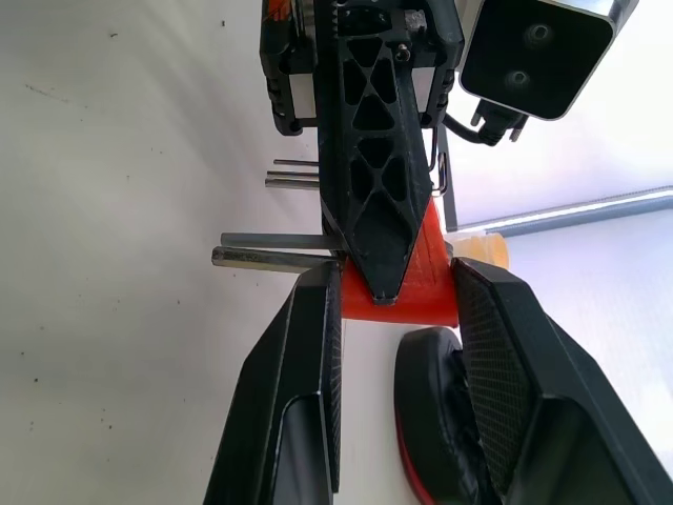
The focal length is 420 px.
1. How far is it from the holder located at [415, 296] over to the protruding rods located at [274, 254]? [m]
roughly 0.037 metres
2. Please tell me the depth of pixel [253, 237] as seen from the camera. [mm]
roughly 109 millimetres
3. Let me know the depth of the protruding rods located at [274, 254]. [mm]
roughly 106 millimetres
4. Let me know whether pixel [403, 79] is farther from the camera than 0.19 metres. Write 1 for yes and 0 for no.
0
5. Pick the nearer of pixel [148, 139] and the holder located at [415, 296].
the holder located at [415, 296]
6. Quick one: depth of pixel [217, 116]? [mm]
roughly 167 millimetres
